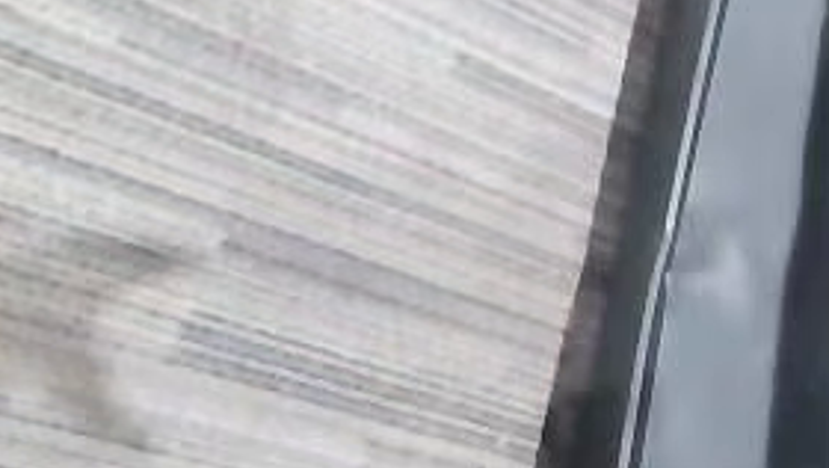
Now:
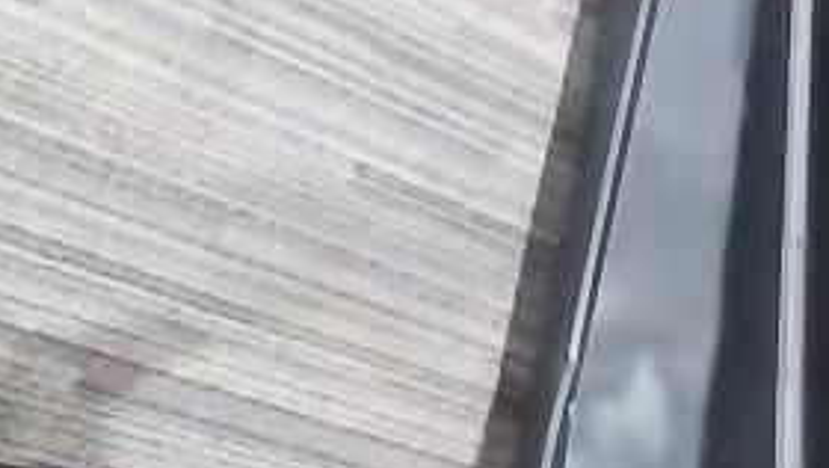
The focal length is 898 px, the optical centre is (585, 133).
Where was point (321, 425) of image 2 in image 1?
[433, 289]
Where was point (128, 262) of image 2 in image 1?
[261, 136]
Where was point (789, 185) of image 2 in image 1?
out of view
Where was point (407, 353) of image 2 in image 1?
[505, 229]
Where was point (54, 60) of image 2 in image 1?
out of view
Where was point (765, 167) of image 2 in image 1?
out of view
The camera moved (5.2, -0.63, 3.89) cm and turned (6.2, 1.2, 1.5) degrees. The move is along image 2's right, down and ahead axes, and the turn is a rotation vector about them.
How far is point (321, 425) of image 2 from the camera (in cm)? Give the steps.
In image 1: (433, 289)
Lens distortion: small
Corrected for the turn = (433, 289) rotated by (-6.2, -1.2, -1.5) degrees = (415, 397)
Shift in x = 415 - 321 = 94 px
Pixels from centre = 415 - 585 = -170 px
Depth = (focal length · move right - pixels from centre · move ahead) / shift = (898 · 5.2 - (-170) · 3.89) / 94 = (4669.6 - (-661.3)) / 94 = 5330.9 / 94 = 56.7 cm
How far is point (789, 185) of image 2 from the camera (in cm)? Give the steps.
In image 1: out of view, so can't triangulate
Depth by eye ≈ 66.6 cm
